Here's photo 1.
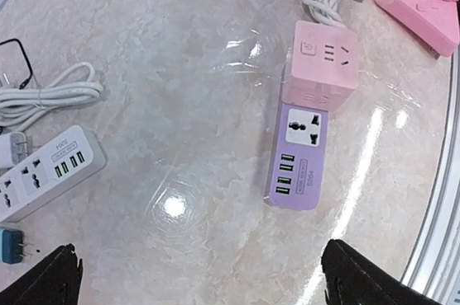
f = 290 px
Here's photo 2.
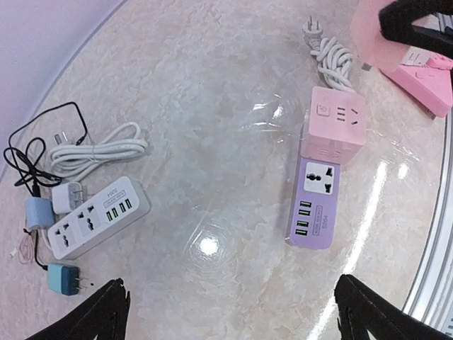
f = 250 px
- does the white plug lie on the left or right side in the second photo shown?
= left
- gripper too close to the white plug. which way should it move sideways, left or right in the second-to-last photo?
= right
